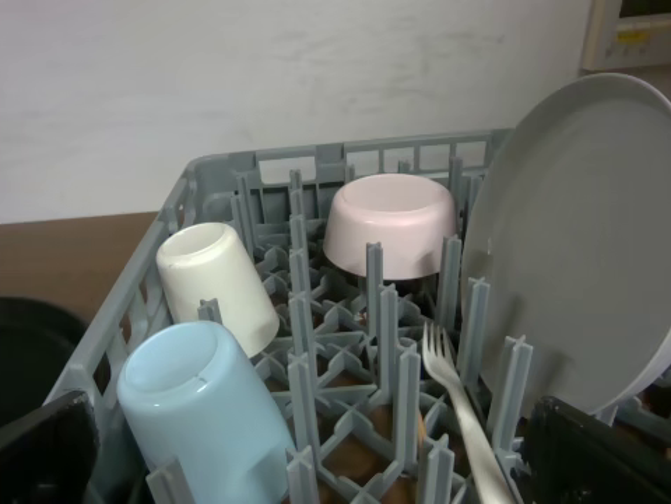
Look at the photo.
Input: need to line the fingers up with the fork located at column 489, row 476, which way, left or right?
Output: Right
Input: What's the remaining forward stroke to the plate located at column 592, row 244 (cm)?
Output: Approximately 14.5 centimetres
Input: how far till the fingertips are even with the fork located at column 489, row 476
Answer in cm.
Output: Approximately 8.4 centimetres
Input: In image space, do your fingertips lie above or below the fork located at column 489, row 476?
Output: Above
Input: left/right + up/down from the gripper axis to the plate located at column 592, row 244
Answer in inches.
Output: Right by 5.8 inches, down by 0.9 inches
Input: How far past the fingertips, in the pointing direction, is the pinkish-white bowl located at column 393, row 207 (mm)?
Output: Approximately 264 millimetres
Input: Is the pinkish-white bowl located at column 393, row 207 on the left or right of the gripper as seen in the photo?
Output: Right
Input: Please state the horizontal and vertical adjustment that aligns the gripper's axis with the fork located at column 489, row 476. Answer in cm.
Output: Right by 8.8 centimetres, down by 12.2 centimetres
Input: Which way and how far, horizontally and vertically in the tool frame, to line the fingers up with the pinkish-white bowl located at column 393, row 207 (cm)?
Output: Right by 6.2 centimetres, down by 4.5 centimetres
